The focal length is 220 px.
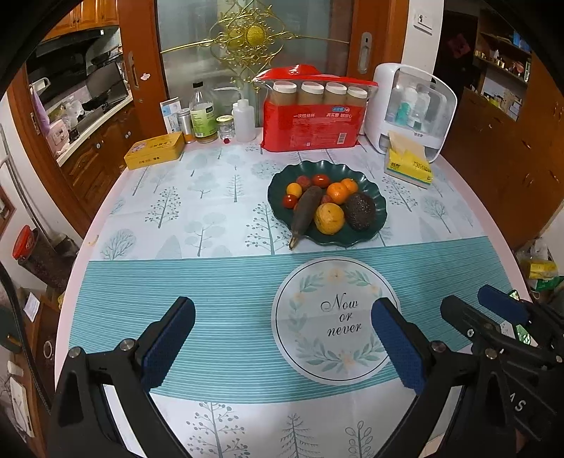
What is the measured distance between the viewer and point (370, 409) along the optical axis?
0.21 meters

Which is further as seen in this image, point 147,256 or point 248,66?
point 248,66

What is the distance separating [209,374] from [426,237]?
1.548 ft

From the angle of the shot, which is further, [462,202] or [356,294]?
[462,202]

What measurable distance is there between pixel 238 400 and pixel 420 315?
30.6 centimetres

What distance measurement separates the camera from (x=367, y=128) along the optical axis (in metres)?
0.60

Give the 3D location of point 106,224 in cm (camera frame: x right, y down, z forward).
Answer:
(-41.8, -3.3, 39.5)

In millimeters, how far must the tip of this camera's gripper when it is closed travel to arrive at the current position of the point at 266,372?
184

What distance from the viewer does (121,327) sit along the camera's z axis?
26.3 centimetres

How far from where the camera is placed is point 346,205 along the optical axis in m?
0.38

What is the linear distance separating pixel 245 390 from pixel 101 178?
5.413 feet

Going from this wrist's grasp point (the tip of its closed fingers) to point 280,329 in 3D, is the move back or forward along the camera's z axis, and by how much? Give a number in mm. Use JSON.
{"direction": "forward", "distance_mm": 153}

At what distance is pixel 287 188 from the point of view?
0.42 metres

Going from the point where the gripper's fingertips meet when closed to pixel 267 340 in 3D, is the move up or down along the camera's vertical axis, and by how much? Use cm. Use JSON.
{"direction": "down", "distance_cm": 10.5}

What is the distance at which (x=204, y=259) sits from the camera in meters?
0.35

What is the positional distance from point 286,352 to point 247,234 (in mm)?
211

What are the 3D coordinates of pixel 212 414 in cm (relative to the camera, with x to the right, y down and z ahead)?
(-8.9, 23.0, 20.4)

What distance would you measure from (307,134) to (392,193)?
0.26 metres

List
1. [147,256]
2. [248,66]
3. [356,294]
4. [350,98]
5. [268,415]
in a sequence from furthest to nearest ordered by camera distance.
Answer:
[248,66] > [350,98] > [147,256] > [356,294] > [268,415]

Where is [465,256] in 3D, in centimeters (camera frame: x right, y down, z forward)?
(42.0, 4.1, 35.7)

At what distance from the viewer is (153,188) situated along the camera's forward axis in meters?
0.47

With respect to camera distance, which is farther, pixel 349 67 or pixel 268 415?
pixel 349 67

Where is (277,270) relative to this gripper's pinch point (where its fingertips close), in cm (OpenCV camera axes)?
(-0.4, 1.6, 21.1)

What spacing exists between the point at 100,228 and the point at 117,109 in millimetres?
1563

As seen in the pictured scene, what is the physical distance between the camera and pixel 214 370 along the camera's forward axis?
0.798ft

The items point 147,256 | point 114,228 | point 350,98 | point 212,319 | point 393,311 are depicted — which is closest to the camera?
point 393,311

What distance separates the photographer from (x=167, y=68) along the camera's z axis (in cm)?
46.0
